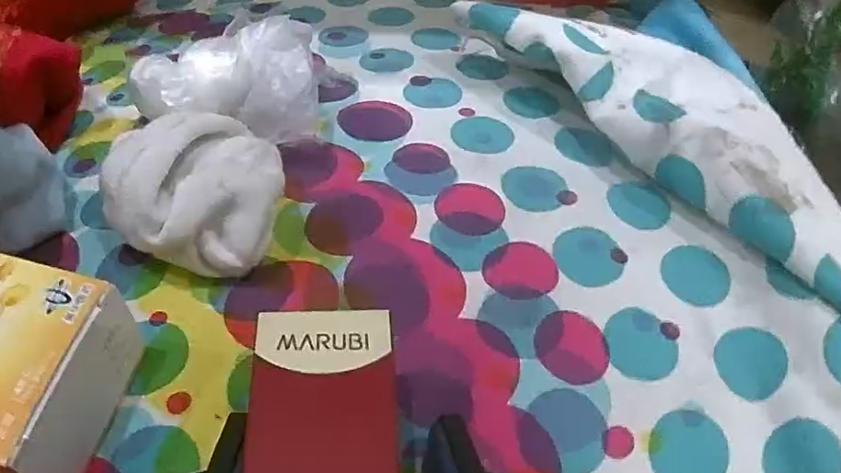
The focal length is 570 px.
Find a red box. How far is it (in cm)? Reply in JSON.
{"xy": [322, 453], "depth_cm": 9.1}
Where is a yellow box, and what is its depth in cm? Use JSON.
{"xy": [10, 353], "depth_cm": 11.5}
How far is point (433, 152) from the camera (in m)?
0.201
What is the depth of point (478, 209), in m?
0.180
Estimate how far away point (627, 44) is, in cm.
17.9
